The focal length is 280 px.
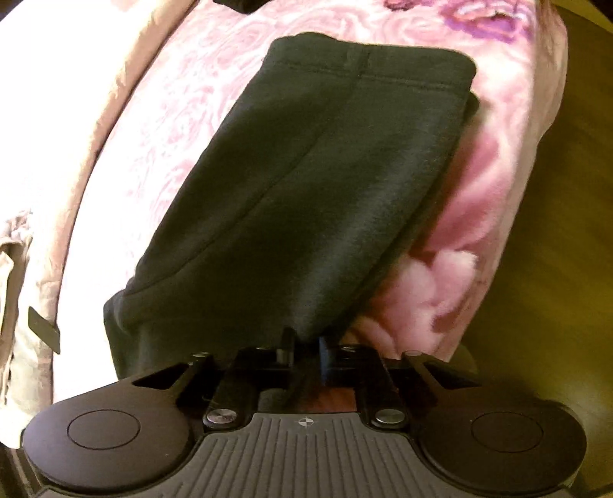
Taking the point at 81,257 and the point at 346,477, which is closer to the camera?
the point at 346,477

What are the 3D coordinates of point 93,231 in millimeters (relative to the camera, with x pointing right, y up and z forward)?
(-387, 63, 435)

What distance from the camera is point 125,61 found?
453 millimetres

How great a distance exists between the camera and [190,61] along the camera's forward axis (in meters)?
0.35

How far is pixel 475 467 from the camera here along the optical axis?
0.117 ft

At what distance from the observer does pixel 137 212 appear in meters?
0.34

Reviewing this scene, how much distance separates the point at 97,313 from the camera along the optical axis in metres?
0.38

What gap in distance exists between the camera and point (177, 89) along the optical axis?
1.135ft

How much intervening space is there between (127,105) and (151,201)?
0.37m

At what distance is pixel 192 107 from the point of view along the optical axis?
30.7 centimetres

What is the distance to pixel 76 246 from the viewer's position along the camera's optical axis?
493mm

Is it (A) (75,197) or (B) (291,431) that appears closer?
(B) (291,431)

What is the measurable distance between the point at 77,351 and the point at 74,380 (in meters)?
0.09

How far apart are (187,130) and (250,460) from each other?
0.35 meters

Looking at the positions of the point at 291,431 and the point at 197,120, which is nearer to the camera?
the point at 291,431

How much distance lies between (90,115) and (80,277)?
1.243 ft

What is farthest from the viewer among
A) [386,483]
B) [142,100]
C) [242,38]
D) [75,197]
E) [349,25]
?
[75,197]

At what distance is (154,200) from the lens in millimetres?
316

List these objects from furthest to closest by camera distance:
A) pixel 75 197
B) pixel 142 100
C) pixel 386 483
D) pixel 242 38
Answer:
pixel 75 197, pixel 142 100, pixel 242 38, pixel 386 483

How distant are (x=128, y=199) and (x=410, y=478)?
44.4 centimetres

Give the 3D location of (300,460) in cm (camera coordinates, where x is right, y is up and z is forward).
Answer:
(0.0, -3.7, 4.5)

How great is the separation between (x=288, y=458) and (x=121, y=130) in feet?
2.04

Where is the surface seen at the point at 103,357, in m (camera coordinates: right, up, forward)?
(-0.311, -0.149, 0.360)
